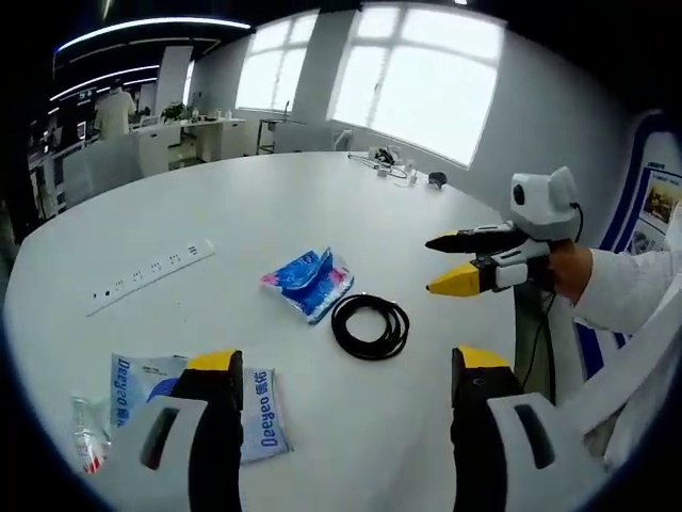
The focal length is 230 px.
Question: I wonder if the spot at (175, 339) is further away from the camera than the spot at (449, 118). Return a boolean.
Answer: False

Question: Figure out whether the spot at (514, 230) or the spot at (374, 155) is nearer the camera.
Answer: The spot at (514, 230), it seems.

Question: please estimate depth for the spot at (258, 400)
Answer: I'd say 7.3 inches.

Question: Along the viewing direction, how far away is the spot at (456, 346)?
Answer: Looks like 12.6 inches.

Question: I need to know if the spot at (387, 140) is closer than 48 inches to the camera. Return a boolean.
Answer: False

